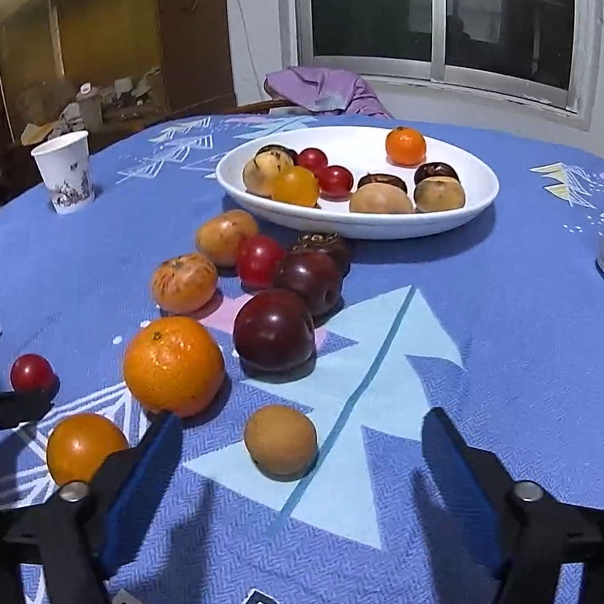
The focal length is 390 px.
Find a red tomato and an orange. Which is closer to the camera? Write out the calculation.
Red tomato: pixel (257, 257), depth ≈ 23.0 cm
Orange: pixel (174, 365), depth ≈ 15.4 cm
Comparison: 15.4 < 23.0
Answer: orange
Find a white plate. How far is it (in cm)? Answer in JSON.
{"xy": [355, 147], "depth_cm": 41.8}
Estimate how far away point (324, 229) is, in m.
0.253
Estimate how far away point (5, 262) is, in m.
0.301
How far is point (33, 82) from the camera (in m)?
1.271
